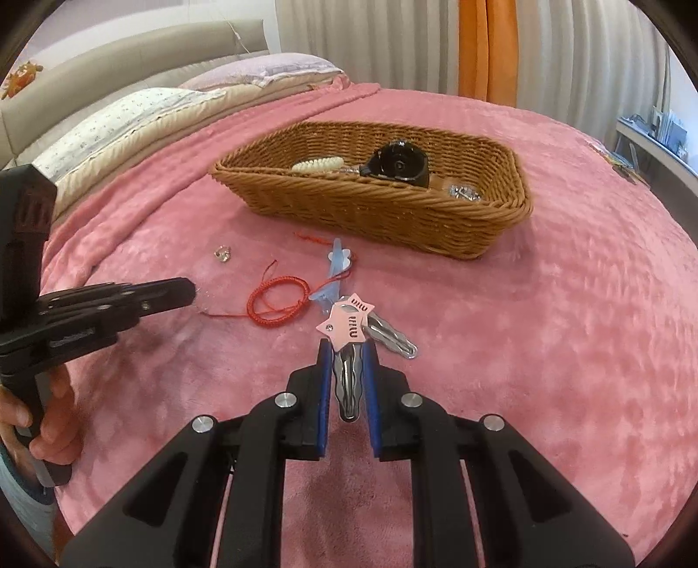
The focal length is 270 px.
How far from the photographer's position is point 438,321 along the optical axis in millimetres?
158

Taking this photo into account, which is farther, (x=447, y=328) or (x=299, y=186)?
(x=299, y=186)

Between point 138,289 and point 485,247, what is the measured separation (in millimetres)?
231

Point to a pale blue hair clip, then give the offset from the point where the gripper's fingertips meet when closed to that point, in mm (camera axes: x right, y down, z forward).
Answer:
[336, 271], offset (-9, -45, 63)

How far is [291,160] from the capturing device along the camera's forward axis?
322 mm

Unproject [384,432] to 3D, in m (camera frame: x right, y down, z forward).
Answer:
(0.011, 0.044, 0.070)

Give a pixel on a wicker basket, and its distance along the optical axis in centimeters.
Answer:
[393, 210], 17.7 centimeters

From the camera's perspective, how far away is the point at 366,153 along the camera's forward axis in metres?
0.312

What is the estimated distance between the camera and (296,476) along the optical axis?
0.333 ft

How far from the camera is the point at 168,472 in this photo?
4.4 centimetres

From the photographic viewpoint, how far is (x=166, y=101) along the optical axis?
449 millimetres

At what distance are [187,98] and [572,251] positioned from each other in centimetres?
84.8

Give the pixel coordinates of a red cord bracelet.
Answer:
(279, 302)

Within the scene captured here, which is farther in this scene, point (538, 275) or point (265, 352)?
point (538, 275)

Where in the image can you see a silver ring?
(223, 254)

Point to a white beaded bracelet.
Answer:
[321, 165]

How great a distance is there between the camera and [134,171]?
37.9 centimetres

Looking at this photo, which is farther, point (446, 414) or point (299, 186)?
point (299, 186)

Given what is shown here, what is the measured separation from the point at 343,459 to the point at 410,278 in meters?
0.125

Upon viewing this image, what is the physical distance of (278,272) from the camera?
0.657 feet

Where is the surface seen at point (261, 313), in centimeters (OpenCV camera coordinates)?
(-5.7, 2.0, 17.3)

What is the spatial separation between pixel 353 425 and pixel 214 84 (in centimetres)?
106.8
